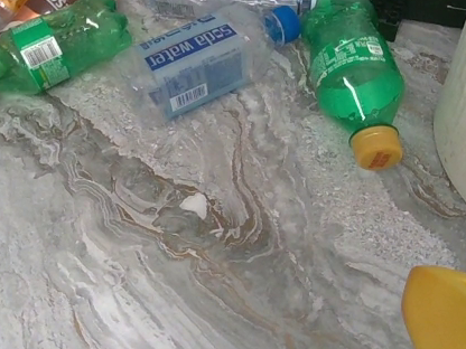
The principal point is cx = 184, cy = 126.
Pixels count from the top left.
<question>Find x, y, z, in cm, such that the green plastic bottle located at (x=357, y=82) is at the fingertip point plus (x, y, z) along the camera axes x right, y down, z forward.</question>
<answer>(12.0, -6.7, 21.0)</answer>
